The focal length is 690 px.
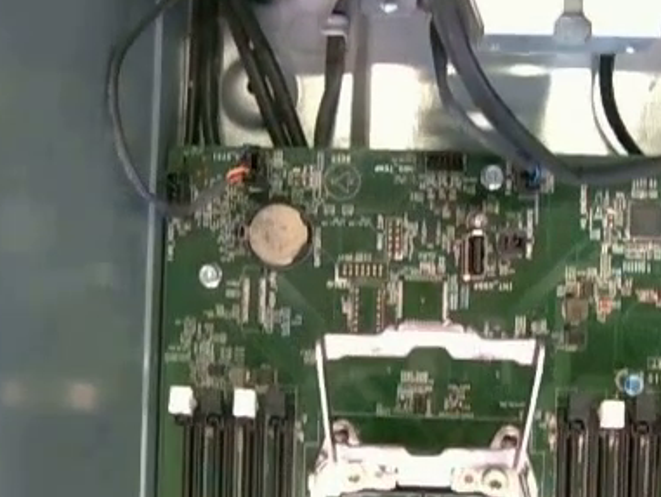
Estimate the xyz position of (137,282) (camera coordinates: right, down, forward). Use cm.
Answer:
(-6.1, 1.1, 22.5)

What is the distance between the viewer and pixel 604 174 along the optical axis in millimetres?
215

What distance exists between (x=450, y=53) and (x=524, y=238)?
0.262ft

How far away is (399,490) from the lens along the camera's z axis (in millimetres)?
222

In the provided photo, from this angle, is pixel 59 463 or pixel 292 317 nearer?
pixel 59 463

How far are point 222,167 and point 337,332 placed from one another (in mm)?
68

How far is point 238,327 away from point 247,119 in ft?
0.251

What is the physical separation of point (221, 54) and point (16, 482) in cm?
16.3

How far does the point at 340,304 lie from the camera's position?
0.232 m

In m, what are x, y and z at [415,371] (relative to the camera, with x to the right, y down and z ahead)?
(0.029, 0.041, 0.228)

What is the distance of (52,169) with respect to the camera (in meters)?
0.171

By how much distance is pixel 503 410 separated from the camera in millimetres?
223

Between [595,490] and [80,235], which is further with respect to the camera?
[595,490]

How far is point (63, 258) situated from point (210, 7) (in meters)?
0.122

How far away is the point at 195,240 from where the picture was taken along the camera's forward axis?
0.240 metres

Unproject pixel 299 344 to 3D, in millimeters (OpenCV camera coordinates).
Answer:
(-10, 33, 233)

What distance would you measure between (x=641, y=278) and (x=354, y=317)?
96 millimetres

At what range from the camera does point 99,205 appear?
19.8 centimetres

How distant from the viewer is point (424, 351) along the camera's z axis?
229mm

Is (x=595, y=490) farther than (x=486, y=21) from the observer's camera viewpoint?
Yes

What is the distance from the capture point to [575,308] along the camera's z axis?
0.726ft

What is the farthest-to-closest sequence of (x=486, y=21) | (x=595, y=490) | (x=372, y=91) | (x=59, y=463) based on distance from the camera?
(x=372, y=91), (x=595, y=490), (x=59, y=463), (x=486, y=21)

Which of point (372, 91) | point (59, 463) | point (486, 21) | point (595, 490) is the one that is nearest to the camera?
point (486, 21)
